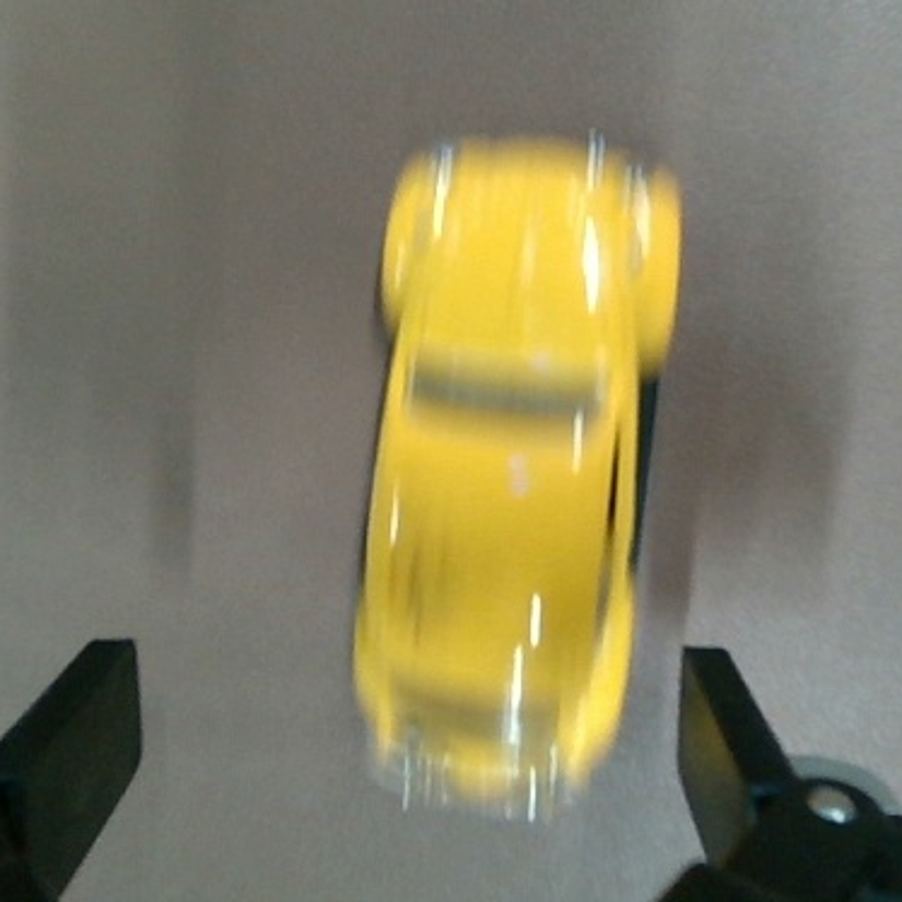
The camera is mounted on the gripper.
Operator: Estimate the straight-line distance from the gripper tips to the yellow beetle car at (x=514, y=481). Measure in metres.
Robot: 0.054 m
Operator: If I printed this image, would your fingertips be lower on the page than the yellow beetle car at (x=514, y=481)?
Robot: yes
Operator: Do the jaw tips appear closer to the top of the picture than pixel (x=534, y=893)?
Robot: yes
